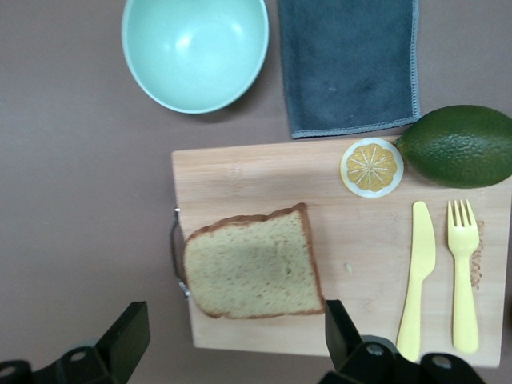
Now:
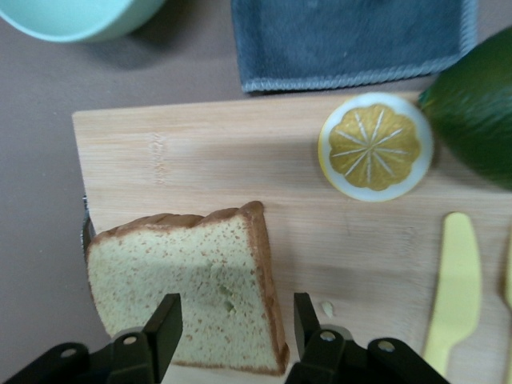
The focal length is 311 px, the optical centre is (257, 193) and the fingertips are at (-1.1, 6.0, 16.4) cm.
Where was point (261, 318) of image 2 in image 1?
[309, 275]
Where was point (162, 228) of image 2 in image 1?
[243, 223]
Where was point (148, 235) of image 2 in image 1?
[233, 229]
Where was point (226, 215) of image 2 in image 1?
[287, 211]
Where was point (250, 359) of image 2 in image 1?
[302, 305]
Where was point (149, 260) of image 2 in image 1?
[233, 245]
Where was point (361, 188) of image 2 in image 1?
[365, 190]
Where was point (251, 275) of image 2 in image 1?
[303, 248]
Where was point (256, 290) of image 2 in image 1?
[307, 257]
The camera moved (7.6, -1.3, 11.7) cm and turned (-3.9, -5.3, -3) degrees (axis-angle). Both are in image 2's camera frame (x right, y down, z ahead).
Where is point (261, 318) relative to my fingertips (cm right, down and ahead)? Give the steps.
Same point in image 1: (309, 275)
Lens distortion: small
Corrected for the turn = (309, 275) rotated by (3.9, 5.3, 3) degrees = (334, 257)
Disparity in x = 334 - 261 = 73 px
Pixels from centre = 334 - 257 = 77 px
Depth = (focal length * move right - pixels from centre * move ahead) / disparity = (311 * 7.6 - 77 * 11.7) / 73 = (2363.6 - 900.9) / 73 = 1462.7 / 73 = 20.0 cm
Right of the camera = (x - centre x) * depth / focal length = (261 - 257) * 20.0 / 311 = 0.3 cm
Down from the camera = (y - centre y) * depth / focal length = (318 - 193) * 20.0 / 311 = 8.0 cm
From the fingertips = (right, down, depth) - fingertips = (0.3, 8.0, 20.0) - (-1.1, 6.0, 16.4) = (1.4, 2.0, 3.6) cm
Between the fingers? no
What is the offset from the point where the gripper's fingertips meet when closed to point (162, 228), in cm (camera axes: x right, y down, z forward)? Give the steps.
Same point in image 1: (243, 223)
Lens distortion: small
Corrected for the turn = (243, 223) rotated by (3.9, 5.3, 3) degrees = (271, 202)
Disparity in x = 271 - 162 = 109 px
Pixels from centre = 271 - 257 = 14 px
Depth = (focal length * move right - pixels from centre * move ahead) / disparity = (311 * 7.6 - 14 * 11.7) / 109 = (2363.6 - 163.8) / 109 = 2199.8 / 109 = 20.2 cm
Right of the camera = (x - centre x) * depth / focal length = (162 - 257) * 20.2 / 311 = -6.2 cm
Down from the camera = (y - centre y) * depth / focal length = (228 - 193) * 20.2 / 311 = 2.3 cm
From the fingertips = (right, down, depth) - fingertips = (-6.2, 2.3, 20.2) - (-1.1, 6.0, 16.4) = (-5.1, -3.7, 3.8) cm
Between the fingers? no
